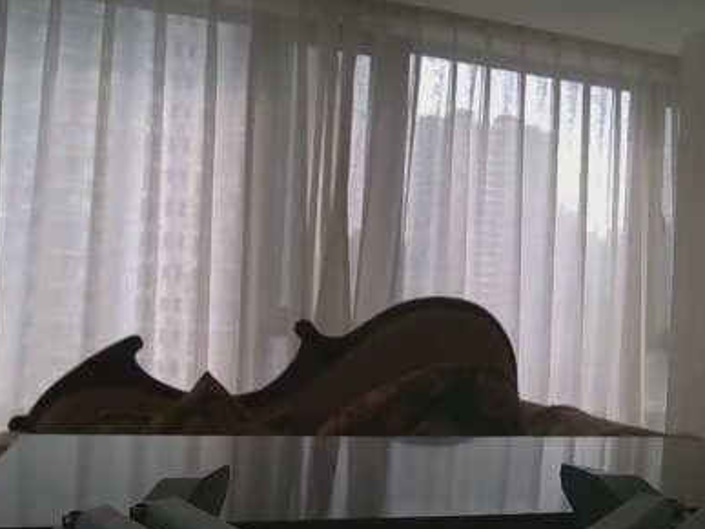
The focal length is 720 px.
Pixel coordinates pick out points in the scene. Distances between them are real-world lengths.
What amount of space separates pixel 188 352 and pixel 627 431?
5.568 feet

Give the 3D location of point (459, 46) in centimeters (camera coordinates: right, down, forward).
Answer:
(48.2, -97.6, 328.5)

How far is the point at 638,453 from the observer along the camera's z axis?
43.43 inches

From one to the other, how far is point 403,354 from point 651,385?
1.76 metres

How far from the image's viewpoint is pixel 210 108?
2.93 metres

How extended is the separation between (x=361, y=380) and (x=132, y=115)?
139.3cm

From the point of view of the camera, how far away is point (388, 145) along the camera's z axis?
316.7cm

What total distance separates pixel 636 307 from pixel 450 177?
1.16 meters

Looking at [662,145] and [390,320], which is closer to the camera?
[390,320]

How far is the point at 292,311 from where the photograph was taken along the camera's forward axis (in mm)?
2992

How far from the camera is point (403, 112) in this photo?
3.19 m

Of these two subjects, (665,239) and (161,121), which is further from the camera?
(665,239)

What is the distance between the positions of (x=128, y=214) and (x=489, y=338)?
146.2cm

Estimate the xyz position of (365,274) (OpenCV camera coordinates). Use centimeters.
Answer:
(5.3, 4.5, 310.4)

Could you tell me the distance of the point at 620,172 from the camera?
350.2 cm

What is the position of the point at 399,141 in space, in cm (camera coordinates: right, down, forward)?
(20.6, -53.6, 318.3)

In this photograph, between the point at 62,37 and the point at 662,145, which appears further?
the point at 662,145

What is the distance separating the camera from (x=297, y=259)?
118.45 inches

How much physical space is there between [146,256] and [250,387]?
66.7cm

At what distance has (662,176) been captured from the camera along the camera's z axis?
3.56m

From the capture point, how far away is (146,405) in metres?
2.10
